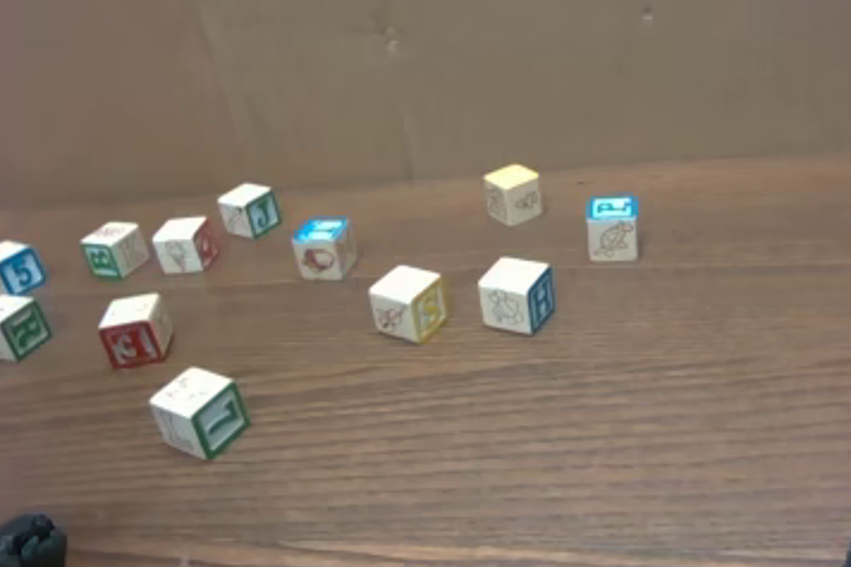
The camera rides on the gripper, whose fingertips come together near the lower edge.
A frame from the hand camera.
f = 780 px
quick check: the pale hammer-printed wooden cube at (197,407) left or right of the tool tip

Confirmed: left.

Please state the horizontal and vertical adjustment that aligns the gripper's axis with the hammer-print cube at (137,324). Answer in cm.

The sideways and vertical offset from the gripper's axis to the hammer-print cube at (137,324) is 19.6 cm left and 13.9 cm down.

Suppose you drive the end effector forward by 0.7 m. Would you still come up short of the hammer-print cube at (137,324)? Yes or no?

no

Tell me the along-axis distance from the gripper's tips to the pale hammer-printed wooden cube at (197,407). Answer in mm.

The pale hammer-printed wooden cube at (197,407) is 232 mm ahead.

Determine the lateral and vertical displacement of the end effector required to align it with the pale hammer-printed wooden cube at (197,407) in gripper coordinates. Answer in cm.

In the gripper's own frame, pointing the fingers straight at the pale hammer-printed wooden cube at (197,407) calls for a shift of 13.2 cm left and 13.7 cm down.

